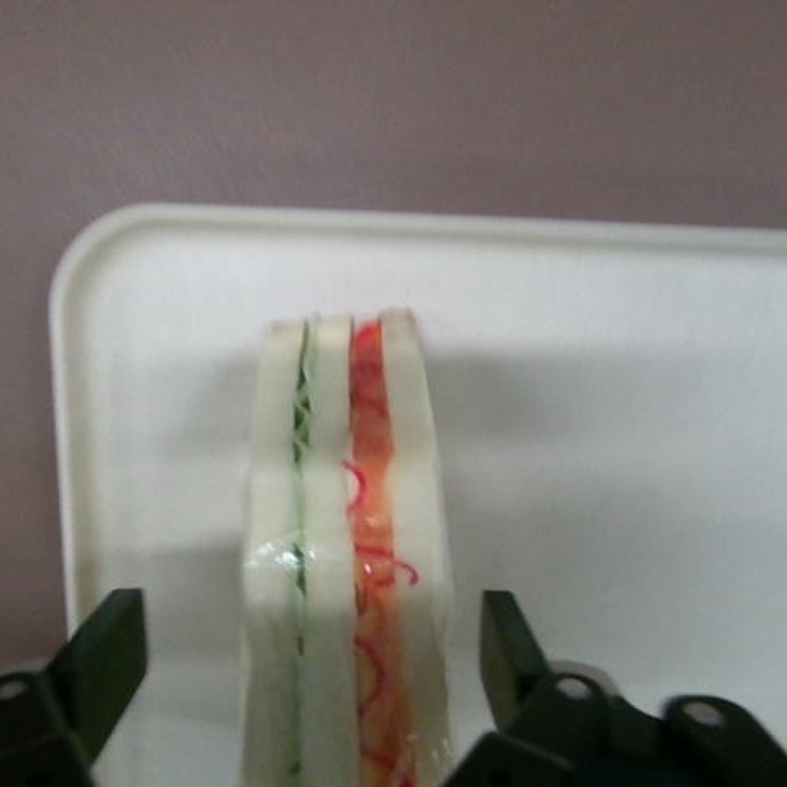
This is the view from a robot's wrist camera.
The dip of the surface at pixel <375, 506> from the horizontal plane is 41 degrees.
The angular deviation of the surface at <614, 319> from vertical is 90 degrees.
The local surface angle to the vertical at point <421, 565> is 62 degrees.
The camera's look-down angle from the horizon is 79 degrees.
